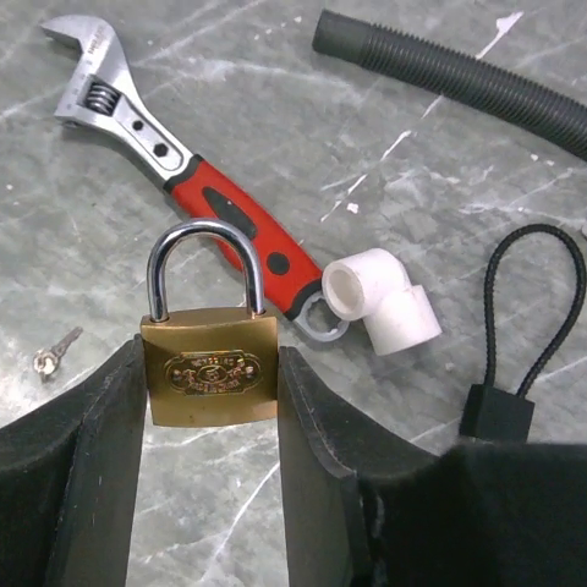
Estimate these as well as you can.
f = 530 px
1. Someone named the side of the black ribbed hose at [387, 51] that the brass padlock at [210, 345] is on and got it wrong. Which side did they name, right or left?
right
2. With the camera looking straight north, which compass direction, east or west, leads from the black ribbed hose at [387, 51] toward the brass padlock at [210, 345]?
west
